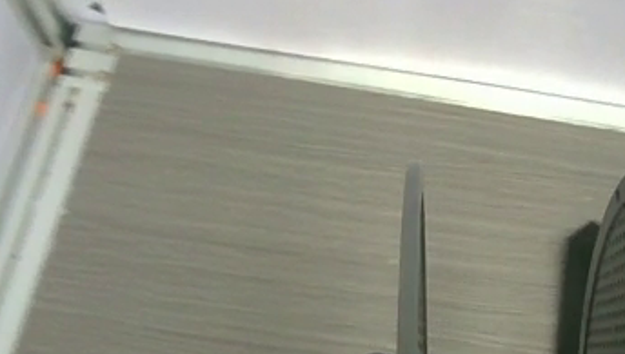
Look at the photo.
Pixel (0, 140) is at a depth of 73.1 centimeters.
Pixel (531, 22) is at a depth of 63.5 centimeters.
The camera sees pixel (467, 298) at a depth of 61.2 centimeters.
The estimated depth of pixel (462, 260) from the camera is 62.8 centimeters.
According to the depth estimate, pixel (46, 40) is 76.7 centimeters from the camera.
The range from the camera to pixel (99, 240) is 65.7 centimeters.
